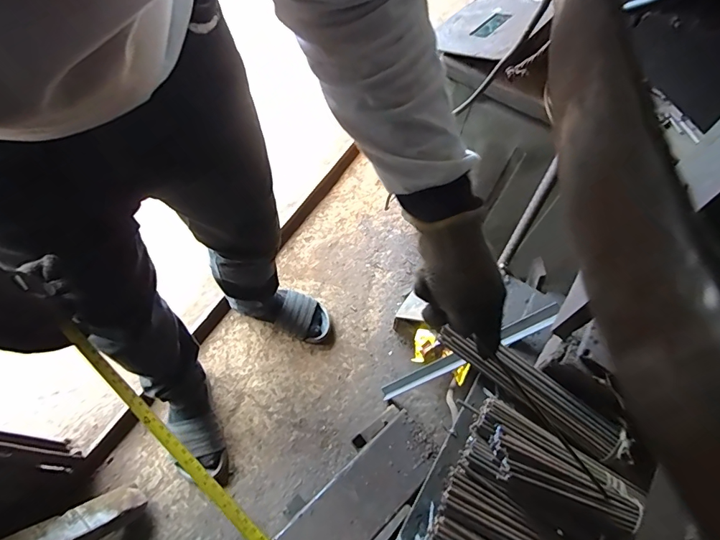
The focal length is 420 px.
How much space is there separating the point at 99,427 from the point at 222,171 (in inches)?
27.04

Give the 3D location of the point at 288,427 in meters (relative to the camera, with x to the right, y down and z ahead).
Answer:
(-0.158, 0.346, 0.929)

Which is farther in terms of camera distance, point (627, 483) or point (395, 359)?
point (395, 359)

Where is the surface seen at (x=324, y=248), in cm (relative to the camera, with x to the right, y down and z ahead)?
(-9.6, -5.8, 115.4)

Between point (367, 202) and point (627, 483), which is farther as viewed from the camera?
point (367, 202)

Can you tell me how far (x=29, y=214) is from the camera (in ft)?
1.585

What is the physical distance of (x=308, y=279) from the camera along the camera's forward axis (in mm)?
1106

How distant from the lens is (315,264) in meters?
1.128

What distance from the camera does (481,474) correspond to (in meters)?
0.509

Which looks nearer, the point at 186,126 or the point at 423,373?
the point at 186,126

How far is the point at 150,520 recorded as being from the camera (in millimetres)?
846

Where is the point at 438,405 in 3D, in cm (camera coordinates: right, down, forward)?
(17.9, 31.0, 97.1)

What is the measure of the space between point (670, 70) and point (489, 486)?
503 millimetres

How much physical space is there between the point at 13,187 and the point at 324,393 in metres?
0.692

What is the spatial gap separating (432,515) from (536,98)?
655 millimetres

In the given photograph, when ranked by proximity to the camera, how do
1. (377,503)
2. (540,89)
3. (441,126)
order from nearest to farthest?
(441,126) → (377,503) → (540,89)

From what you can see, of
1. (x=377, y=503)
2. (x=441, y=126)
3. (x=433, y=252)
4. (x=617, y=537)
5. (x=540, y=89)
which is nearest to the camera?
(x=441, y=126)

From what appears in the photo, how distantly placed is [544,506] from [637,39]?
1.772 ft

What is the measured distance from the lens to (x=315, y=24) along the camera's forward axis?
30.4cm

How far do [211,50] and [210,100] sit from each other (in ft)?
0.192

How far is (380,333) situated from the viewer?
104.8 cm

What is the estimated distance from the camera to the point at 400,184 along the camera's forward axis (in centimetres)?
35.3

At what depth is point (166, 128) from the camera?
54.6 centimetres
